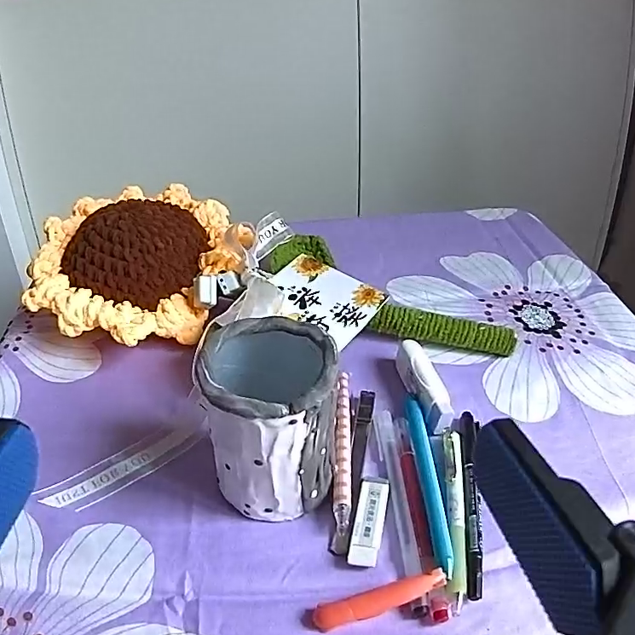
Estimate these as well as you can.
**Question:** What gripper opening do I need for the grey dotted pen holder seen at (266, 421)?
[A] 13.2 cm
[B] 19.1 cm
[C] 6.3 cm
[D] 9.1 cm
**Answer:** C

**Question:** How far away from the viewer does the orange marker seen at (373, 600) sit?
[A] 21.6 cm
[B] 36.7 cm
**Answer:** A

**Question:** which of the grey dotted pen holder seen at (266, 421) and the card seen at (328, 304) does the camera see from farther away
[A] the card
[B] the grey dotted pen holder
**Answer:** A

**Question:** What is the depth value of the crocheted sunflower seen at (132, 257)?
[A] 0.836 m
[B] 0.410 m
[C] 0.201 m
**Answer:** B

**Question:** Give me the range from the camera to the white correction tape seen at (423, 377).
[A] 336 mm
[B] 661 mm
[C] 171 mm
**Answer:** A

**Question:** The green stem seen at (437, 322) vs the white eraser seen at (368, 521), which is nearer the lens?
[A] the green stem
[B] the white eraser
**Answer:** B

